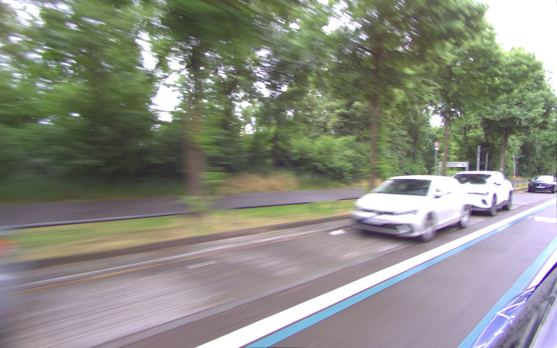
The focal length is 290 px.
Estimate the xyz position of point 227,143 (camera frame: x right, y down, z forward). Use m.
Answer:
(-2.72, -1.51, 16.47)

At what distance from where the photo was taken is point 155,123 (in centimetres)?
1412

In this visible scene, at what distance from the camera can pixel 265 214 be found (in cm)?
806

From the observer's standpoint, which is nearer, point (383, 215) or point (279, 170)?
point (383, 215)

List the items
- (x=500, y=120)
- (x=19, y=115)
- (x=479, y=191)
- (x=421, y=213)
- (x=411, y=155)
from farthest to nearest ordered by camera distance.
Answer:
(x=411, y=155), (x=500, y=120), (x=19, y=115), (x=479, y=191), (x=421, y=213)

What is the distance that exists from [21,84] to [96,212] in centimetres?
817

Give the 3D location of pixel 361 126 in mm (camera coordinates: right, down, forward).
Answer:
(8049, -3928, 26786)

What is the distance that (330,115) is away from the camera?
2659 cm

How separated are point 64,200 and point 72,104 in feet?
11.0

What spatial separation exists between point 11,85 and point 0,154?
304 centimetres

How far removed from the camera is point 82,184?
33.9 ft

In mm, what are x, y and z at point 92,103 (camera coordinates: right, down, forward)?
(-6754, -2380, 10676)

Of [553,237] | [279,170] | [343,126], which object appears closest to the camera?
[553,237]

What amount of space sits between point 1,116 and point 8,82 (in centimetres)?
170

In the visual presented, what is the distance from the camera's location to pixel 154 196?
10.8m

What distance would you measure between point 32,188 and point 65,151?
1485 millimetres

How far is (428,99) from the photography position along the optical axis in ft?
54.9

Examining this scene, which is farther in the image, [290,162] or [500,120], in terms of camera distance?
[500,120]

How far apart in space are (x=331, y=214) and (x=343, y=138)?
14.0 meters

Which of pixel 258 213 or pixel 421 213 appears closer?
pixel 421 213

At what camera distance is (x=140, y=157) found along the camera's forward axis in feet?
39.8

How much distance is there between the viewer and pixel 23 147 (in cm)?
994

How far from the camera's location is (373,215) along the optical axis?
6567 mm
